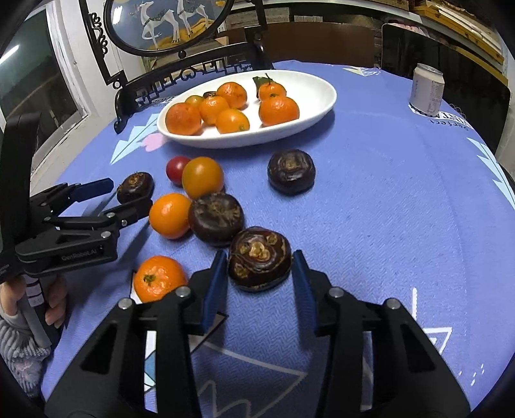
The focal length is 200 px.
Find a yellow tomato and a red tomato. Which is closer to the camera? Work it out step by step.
Yellow tomato: pixel (202, 177), depth ≈ 15.1 cm
Red tomato: pixel (176, 170), depth ≈ 17.6 cm
Comparison: 15.1 < 17.6
Closer to the camera: yellow tomato
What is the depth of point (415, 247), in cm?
11.2
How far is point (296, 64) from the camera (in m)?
0.447
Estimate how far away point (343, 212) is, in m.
0.144
